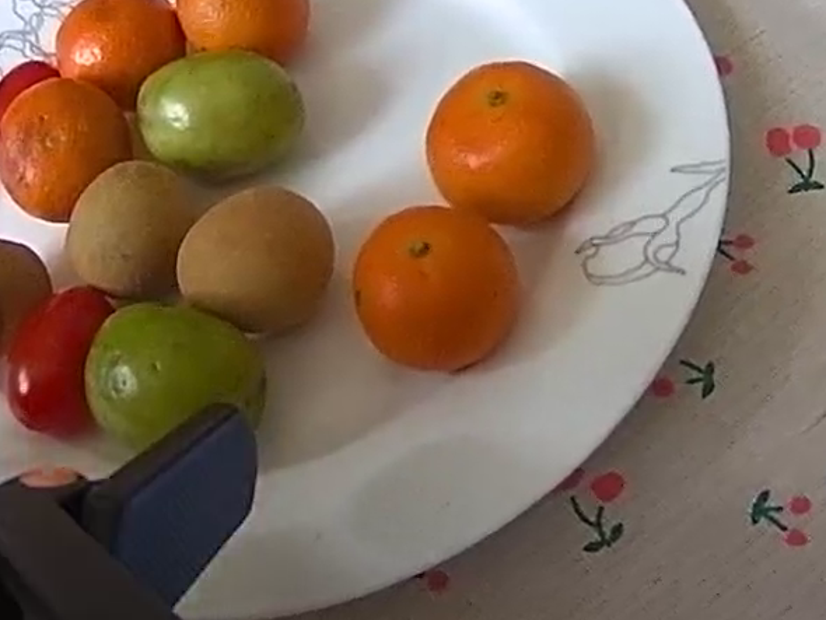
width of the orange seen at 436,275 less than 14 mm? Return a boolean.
false
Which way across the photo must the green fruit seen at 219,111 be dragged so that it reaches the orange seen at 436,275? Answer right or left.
right
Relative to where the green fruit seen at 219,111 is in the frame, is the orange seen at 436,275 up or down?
down
